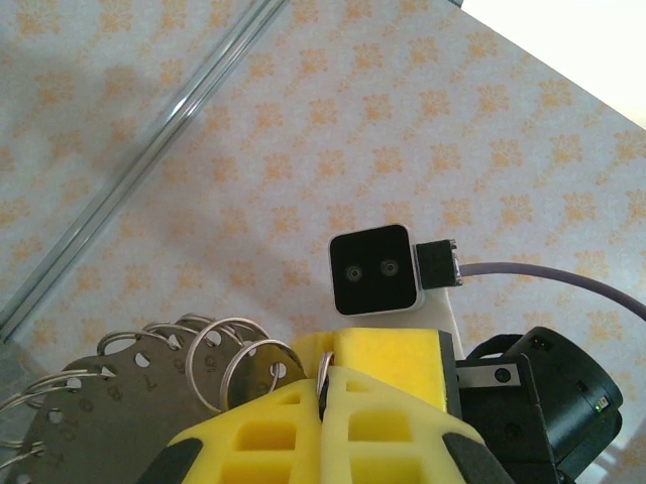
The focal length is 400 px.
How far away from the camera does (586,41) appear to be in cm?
64.2

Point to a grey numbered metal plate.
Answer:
(111, 418)

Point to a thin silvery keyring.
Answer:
(323, 371)

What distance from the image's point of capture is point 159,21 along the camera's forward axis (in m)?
0.554

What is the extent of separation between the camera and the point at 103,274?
0.706 m

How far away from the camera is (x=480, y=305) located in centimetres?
63.5

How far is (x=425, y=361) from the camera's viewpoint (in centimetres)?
10.6

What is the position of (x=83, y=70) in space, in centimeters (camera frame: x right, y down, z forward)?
(-30.5, -22.5, 51.1)

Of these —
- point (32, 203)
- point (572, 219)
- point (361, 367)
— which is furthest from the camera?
point (572, 219)

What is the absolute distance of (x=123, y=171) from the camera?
27.09 inches

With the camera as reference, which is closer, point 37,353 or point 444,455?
point 444,455

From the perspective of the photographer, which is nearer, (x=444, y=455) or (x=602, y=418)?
(x=444, y=455)

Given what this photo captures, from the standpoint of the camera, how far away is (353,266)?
7.61 inches

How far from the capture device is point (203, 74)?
2.244 feet

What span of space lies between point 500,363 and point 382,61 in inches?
24.97

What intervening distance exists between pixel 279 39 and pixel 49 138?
0.404 metres

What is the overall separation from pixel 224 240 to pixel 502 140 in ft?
1.622

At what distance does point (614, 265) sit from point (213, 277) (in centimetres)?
65.0

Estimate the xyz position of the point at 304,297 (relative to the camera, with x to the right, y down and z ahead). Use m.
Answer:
(-0.023, 0.092, 0.667)
